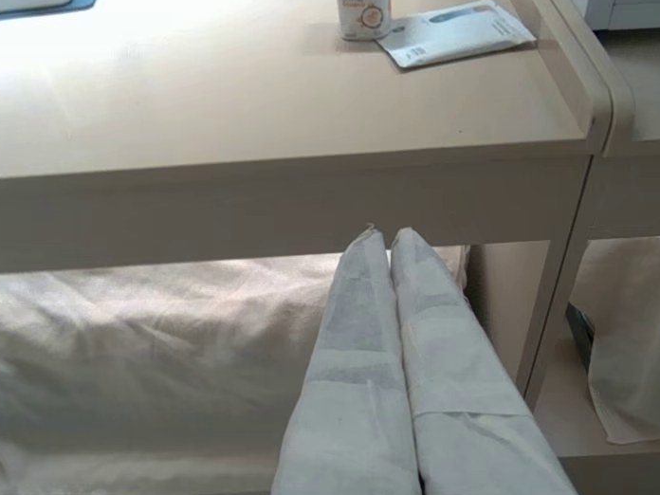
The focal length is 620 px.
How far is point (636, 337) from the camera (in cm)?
78.2
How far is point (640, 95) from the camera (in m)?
0.464
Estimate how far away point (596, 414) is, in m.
0.831
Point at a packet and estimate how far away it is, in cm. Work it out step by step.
Position in the image: (433, 37)
Opposite edges: (384, 49), (517, 19)
Size in pixels = sqrt((517 - 384)^2 + (49 - 19)^2) = 136 px
Actual size: about 12.2 cm
Depth = focal length * actual size / size in pixels = 620 * 12.2 / 136 = 55.6 cm
